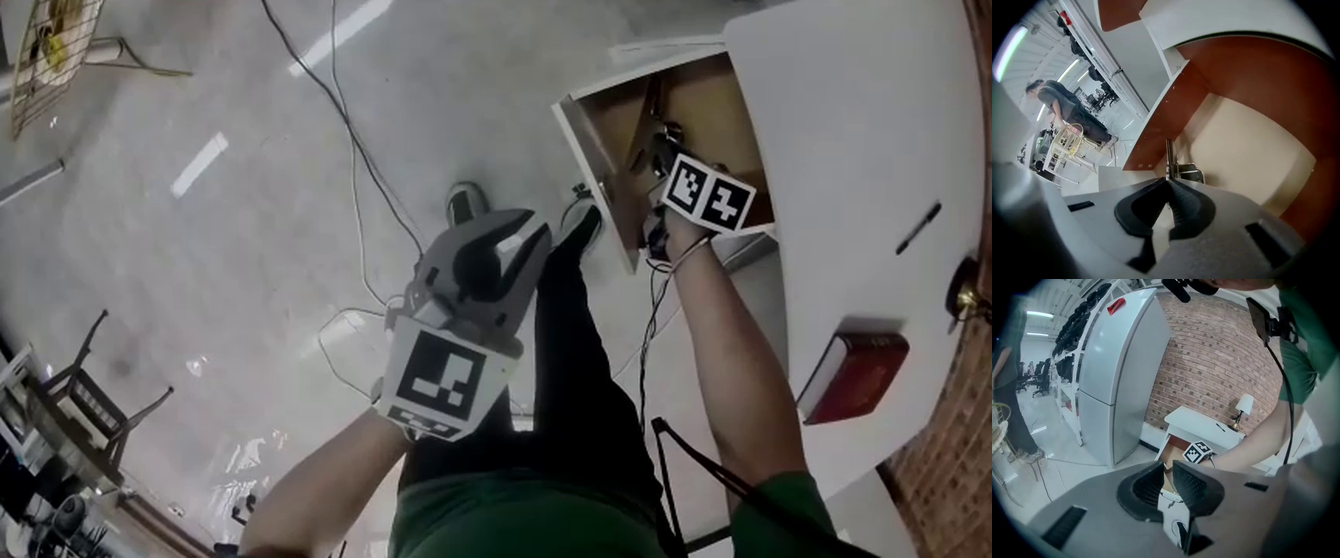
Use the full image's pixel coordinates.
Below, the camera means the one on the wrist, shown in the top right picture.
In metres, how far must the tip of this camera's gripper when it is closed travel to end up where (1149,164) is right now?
0.119

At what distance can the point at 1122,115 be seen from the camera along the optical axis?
1725mm

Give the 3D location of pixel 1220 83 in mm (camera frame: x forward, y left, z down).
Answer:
(124, -102, -101)

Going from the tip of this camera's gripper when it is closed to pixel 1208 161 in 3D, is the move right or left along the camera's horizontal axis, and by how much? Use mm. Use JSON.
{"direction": "right", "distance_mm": 89}

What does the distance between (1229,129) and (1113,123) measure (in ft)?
7.023

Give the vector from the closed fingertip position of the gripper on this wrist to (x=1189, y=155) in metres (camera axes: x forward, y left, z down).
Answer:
(0.069, -0.057, -0.011)

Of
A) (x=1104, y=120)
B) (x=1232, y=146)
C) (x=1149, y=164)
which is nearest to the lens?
(x=1232, y=146)

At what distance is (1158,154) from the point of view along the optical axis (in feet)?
0.689

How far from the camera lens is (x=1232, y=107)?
0.460 ft

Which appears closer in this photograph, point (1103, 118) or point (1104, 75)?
point (1104, 75)

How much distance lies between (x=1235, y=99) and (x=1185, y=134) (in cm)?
13.7

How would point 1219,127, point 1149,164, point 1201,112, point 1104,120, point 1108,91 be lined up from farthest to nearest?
point 1108,91 → point 1104,120 → point 1149,164 → point 1201,112 → point 1219,127

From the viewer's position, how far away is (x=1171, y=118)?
166mm

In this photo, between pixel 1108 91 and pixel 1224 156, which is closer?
pixel 1224 156

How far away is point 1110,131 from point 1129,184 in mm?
1808

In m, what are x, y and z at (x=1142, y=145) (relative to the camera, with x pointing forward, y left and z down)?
(0.170, 0.051, 0.020)

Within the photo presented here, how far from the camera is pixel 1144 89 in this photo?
1.489ft

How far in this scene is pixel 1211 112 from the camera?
0.547ft

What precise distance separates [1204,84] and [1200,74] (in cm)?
2.7

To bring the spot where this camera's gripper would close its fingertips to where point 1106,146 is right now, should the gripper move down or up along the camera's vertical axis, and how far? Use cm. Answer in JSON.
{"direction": "down", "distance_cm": 12.2}

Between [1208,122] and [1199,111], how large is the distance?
0.035 metres

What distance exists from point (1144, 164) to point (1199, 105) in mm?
206

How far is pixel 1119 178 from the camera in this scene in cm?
16.1

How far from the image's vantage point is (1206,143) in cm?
16.0

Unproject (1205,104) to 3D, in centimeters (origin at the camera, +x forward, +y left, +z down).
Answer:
(17.8, -9.1, -7.5)

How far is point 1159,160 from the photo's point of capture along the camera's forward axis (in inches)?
9.00

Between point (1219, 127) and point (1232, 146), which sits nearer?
point (1232, 146)
